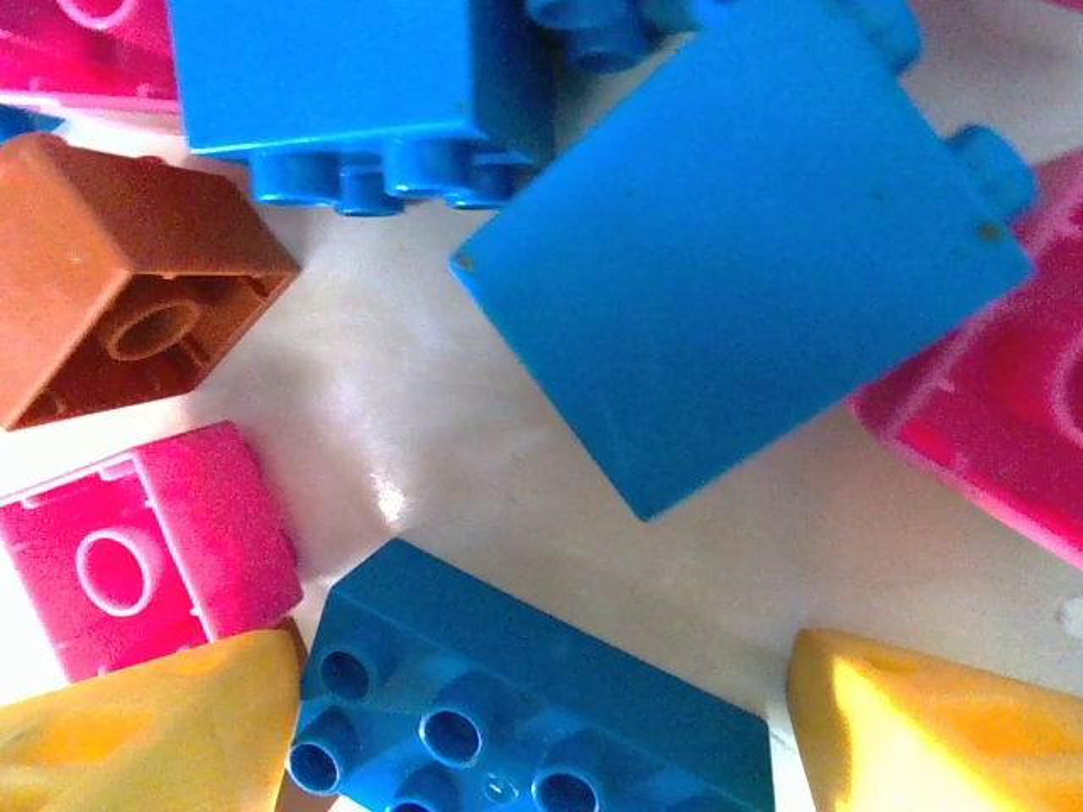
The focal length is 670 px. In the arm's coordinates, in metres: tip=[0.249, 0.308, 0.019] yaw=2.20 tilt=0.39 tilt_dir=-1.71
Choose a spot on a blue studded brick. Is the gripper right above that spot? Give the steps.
Blue studded brick: at (527, 713)
Spot straight below the gripper: (546, 664)
Gap right in the image: about 0.000 m
Gap up in the image: about -0.002 m
Image right, in the arm's axes = (cos(yaw), sin(yaw)) = (cos(2.20), sin(2.20)) = (-0.589, 0.808)
Image up, in the arm's axes = (-sin(yaw), cos(yaw)) = (-0.808, -0.589)
Move = gap right * image right + gap up * image up = 0.000 * (-0.589, 0.808) + (-0.002) * (-0.808, -0.589) = (0.002, 0.001) m
New position = tip + move = (0.249, 0.308) + (0.002, 0.001) = (0.251, 0.309) m
Distance to move = sqrt(0.002^2 + 0.001^2) = 0.002 m
Lined up (within 0.02 m)? 0.002 < 0.02, so yes
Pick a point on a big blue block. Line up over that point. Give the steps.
Big blue block: at (745, 237)
Spot straight below the gripper: (546, 664)
Gap right in the image: about 0.023 m
Gap up in the image: about 0.056 m
Image right, in the arm's axes = (cos(yaw), sin(yaw)) = (cos(2.20), sin(2.20)) = (-0.589, 0.808)
Image up, in the arm's axes = (-sin(yaw), cos(yaw)) = (-0.808, -0.589)
Move = gap right * image right + gap up * image up = 0.023 * (-0.589, 0.808) + 0.056 * (-0.808, -0.589) = (-0.059, -0.014) m
New position = tip + move = (0.249, 0.308) + (-0.059, -0.014) = (0.190, 0.294) m
Distance to move = sqrt((-0.059)^2 + (-0.014)^2) = 0.061 m
Lined up to begin with (within 0.02 m)? 0.061 >= 0.02, so no
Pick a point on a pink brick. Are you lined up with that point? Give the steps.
Pink brick: at (144, 548)
Spot straight below the gripper: (546, 664)
Gap right in the image: about -0.056 m
Gap up in the image: about 0.016 m
Image right, in the arm's axes = (cos(yaw), sin(yaw)) = (cos(2.20), sin(2.20)) = (-0.589, 0.808)
Image up, in the arm's axes = (-sin(yaw), cos(yaw)) = (-0.808, -0.589)
Move = gap right * image right + gap up * image up = -0.056 * (-0.589, 0.808) + 0.016 * (-0.808, -0.589) = (0.020, -0.055) m
New position = tip + move = (0.249, 0.308) + (0.020, -0.055) = (0.269, 0.253) m
Distance to move = sqrt(0.020^2 + (-0.055)^2) = 0.059 m
Lined up (within 0.02 m)? 0.059 >= 0.02, so no
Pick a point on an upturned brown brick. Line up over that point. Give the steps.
Upturned brown brick: at (127, 279)
Spot straight below the gripper: (546, 664)
Gap right in the image: about -0.042 m
Gap up in the image: about 0.053 m
Image right, in the arm's axes = (cos(yaw), sin(yaw)) = (cos(2.20), sin(2.20)) = (-0.589, 0.808)
Image up, in the arm's axes = (-sin(yaw), cos(yaw)) = (-0.808, -0.589)
Move = gap right * image right + gap up * image up = -0.042 * (-0.589, 0.808) + 0.053 * (-0.808, -0.589) = (-0.018, -0.065) m
New position = tip + move = (0.249, 0.308) + (-0.018, -0.065) = (0.231, 0.243) m
Distance to move = sqrt((-0.018)^2 + (-0.065)^2) = 0.067 m
Lined up to begin with (within 0.02 m)? 0.067 >= 0.02, so no
